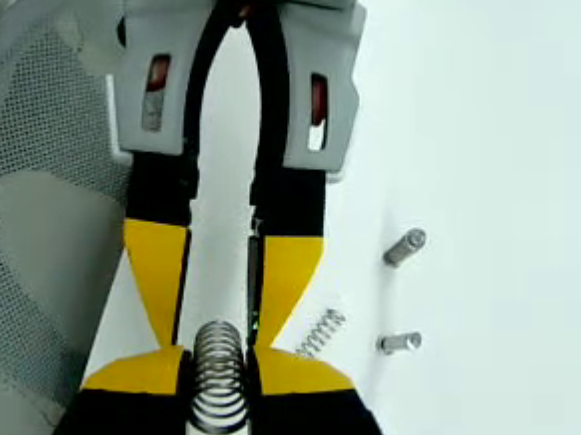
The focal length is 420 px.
Input: I'd like the distance from the camera to the loose spring at (320, 332).
Output: 12.5 inches
Input: Is the camera more than 6 inches away from the thin metal pin at (406, 248)? Reply YES or NO.
Output: YES
Input: Camera distance of point (348, 338)?
Output: 12.5 inches
Input: What's the range from the camera to point (504, 110)?
Output: 15.8 inches
Input: Find the distance between point (528, 386) and the camera.
Output: 12.3 inches
Input: Is it more than 13 inches from the camera to point (2, 136)? Reply YES or NO.
Output: NO
Input: How long would a straight line from the thin metal pin at (406, 248) to point (464, 406) be?
Output: 5.9 inches
